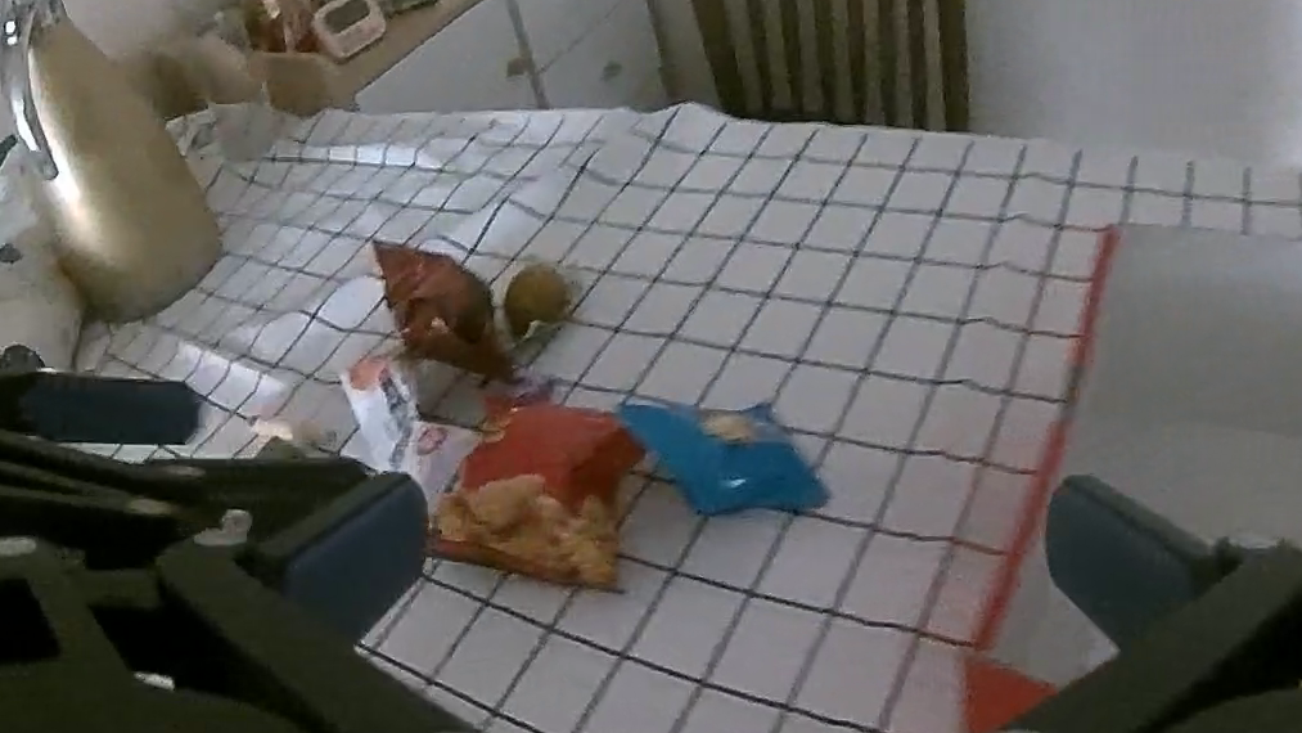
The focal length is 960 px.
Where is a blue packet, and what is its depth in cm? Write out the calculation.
Position in the image: (730, 459)
Opposite edges: (718, 516), (723, 410)
Span in pixels = sqrt((723 - 718)^2 + (516 - 410)^2) = 106 px
Actual span ≈ 4.8 cm
Distance from the camera = focal length * actual span / span in pixels = 960 * 4.8 / 106 = 43.5 cm
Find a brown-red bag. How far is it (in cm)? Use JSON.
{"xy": [435, 305], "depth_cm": 49.7}
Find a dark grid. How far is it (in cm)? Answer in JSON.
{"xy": [891, 260], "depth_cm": 56.7}
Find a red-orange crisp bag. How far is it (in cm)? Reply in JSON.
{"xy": [544, 491], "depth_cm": 40.2}
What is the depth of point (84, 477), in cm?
14.7
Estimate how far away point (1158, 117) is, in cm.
123.8
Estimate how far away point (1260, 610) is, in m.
0.072
